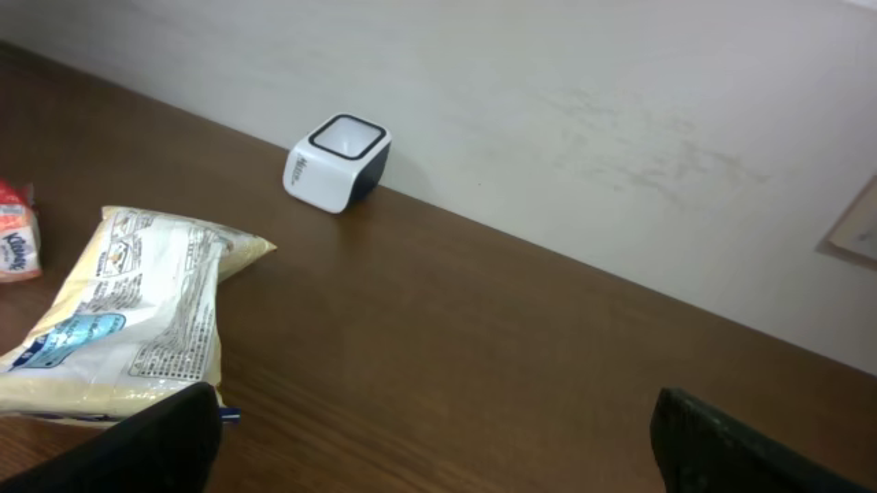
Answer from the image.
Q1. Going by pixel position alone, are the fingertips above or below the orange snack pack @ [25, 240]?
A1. The fingertips appear below the orange snack pack @ [25, 240] in the picture.

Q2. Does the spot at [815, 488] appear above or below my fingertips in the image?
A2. In the image, the spot at [815, 488] is below the fingertips.

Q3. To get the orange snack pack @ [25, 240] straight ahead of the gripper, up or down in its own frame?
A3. You'd move down.

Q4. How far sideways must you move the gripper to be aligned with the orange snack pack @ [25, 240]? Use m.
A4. Best guess: 0.289m to the left.

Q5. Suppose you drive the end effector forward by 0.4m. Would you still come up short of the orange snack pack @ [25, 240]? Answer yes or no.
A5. no

